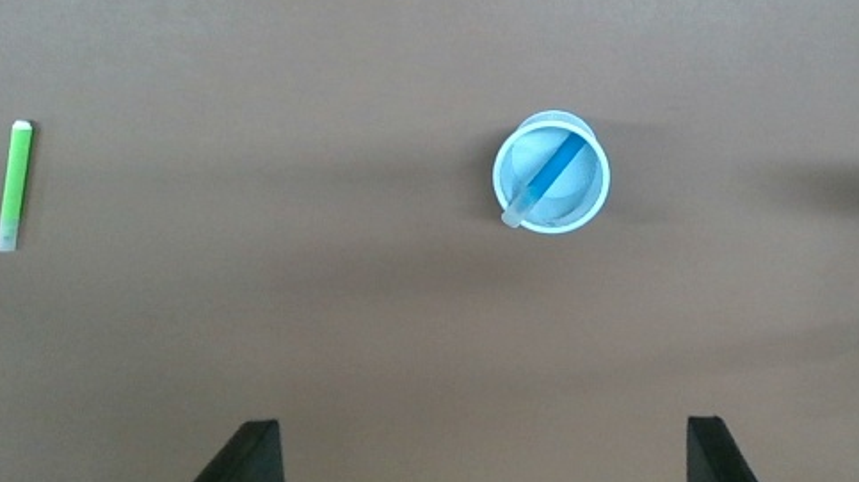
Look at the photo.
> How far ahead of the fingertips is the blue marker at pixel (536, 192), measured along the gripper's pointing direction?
42.5 cm along the approach axis.
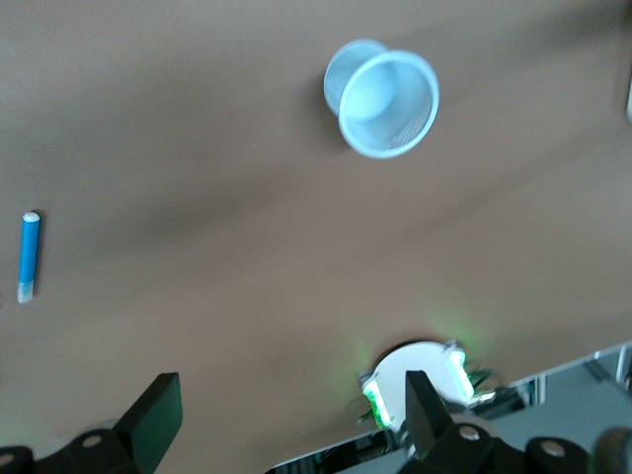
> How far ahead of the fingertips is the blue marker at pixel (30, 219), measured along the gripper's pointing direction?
27.0 cm along the approach axis.
